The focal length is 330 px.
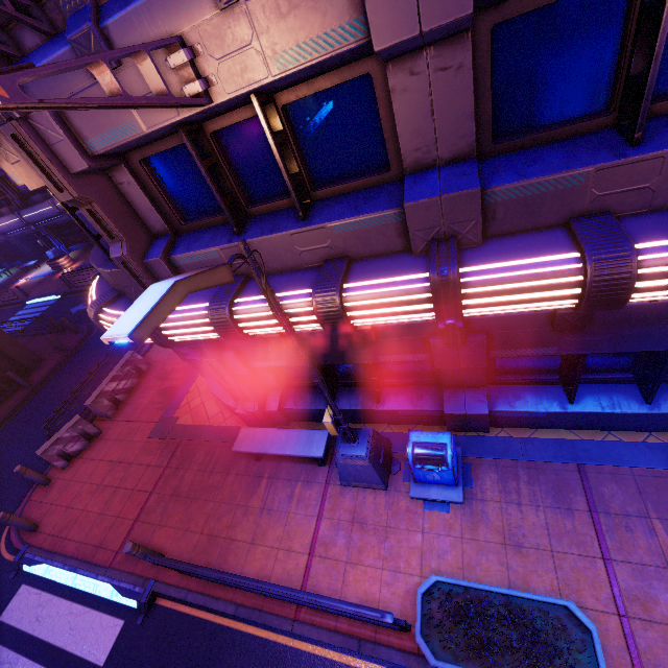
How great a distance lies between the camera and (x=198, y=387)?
11.6 meters

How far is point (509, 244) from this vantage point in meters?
4.09

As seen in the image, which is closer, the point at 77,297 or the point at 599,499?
the point at 599,499

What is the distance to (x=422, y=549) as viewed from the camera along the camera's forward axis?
6.16 m

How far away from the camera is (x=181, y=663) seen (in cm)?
627

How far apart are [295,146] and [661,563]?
8188mm

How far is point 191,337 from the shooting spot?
5.98 metres

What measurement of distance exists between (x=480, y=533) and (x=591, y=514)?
6.13 ft

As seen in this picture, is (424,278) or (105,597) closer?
(424,278)

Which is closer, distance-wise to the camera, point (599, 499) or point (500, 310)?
point (500, 310)

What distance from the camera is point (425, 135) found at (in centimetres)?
401

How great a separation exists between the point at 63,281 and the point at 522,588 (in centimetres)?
2999

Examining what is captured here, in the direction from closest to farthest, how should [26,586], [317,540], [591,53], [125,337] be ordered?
[125,337] → [591,53] → [317,540] → [26,586]

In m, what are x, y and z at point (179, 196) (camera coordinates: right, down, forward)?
(-2.65, -2.35, 5.71)

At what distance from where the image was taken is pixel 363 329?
5867 mm

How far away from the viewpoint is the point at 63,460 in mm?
10750

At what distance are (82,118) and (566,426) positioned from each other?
954cm

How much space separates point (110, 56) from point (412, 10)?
2571 millimetres

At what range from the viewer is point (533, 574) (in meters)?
5.43

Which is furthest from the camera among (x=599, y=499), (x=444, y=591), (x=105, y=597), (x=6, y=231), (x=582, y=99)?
(x=6, y=231)

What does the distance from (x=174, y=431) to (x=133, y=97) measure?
9.60m

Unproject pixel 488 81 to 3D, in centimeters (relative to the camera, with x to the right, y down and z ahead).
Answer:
(168, -274, 363)

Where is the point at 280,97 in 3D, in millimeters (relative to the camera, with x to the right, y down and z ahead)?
(-670, -2947, 4164)
